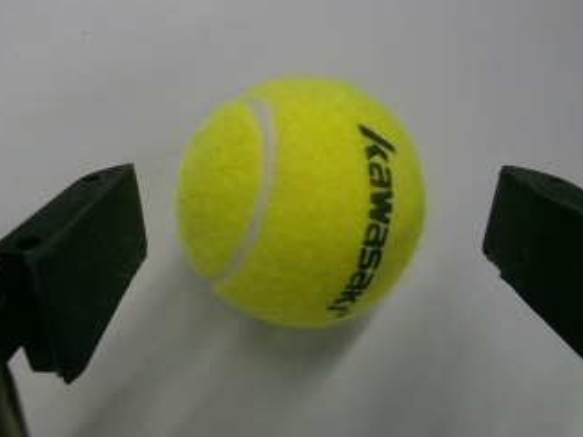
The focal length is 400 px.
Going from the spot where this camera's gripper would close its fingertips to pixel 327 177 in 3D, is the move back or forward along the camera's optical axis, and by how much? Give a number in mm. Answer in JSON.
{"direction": "back", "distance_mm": 29}

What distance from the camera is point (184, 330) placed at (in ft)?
0.40

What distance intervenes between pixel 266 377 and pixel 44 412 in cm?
6.2

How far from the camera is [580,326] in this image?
71mm

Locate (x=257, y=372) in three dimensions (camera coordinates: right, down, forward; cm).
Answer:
(-1.0, 4.7, 12.0)

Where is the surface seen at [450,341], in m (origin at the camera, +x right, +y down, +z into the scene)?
(0.054, 0.042, 0.134)

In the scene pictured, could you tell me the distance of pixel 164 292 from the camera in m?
0.13

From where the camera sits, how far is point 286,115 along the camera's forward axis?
8.2cm

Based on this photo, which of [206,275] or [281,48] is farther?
[281,48]

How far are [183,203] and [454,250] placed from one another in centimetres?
10.3

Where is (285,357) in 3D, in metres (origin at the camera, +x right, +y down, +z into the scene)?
(-0.002, 0.043, 0.123)

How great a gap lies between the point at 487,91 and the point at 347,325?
0.13 metres

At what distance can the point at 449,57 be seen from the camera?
0.19 metres

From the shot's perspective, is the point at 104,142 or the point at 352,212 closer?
the point at 352,212

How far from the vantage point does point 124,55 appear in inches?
6.33

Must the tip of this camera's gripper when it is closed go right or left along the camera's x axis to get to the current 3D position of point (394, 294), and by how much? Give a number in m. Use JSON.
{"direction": "right", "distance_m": 0.031}

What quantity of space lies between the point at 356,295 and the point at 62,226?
6.0 centimetres

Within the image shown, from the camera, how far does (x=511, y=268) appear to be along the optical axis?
0.284 ft

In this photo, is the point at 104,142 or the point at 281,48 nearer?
the point at 104,142

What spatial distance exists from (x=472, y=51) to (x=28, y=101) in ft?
0.65

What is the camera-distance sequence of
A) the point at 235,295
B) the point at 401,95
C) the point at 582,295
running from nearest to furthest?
the point at 582,295, the point at 235,295, the point at 401,95

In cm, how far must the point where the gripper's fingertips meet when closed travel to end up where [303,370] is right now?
5.4

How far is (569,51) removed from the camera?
0.21 m

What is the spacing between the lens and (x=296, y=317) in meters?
0.09

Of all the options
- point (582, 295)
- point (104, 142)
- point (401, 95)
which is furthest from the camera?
point (401, 95)

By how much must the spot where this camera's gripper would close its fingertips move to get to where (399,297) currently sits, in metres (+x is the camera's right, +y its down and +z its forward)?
(0.033, 0.032, 0.029)

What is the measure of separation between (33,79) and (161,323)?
0.353ft
